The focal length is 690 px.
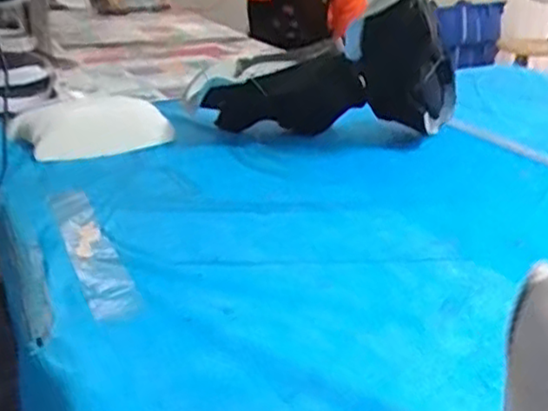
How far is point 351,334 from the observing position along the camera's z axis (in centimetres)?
57.3

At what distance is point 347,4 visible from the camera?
205.2 cm

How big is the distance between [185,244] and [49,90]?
710 mm

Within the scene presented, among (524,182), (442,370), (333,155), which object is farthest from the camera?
(333,155)

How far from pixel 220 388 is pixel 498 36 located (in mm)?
2543

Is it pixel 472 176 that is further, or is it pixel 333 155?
pixel 333 155

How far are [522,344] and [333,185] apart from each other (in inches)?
21.66

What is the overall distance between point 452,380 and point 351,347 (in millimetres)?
86

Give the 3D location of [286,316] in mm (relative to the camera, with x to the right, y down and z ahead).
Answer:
(11, 97, 604)

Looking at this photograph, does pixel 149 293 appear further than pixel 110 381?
Yes

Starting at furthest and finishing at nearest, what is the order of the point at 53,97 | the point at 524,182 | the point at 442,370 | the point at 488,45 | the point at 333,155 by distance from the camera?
1. the point at 488,45
2. the point at 53,97
3. the point at 333,155
4. the point at 524,182
5. the point at 442,370

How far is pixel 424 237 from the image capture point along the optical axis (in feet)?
2.45

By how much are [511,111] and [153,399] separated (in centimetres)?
93.6

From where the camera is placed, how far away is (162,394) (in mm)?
514

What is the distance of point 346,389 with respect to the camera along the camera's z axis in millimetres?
503

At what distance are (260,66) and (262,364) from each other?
0.67 meters

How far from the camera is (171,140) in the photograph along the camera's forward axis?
45.61 inches

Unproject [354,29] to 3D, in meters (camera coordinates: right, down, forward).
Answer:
(0.113, -0.244, 0.964)

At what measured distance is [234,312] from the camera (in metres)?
0.62

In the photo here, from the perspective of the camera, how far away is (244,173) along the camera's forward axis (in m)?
0.98

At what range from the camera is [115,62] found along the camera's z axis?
176.2cm

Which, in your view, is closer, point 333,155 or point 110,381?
point 110,381

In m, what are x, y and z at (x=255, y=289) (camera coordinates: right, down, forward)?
(-0.017, 0.080, 0.658)
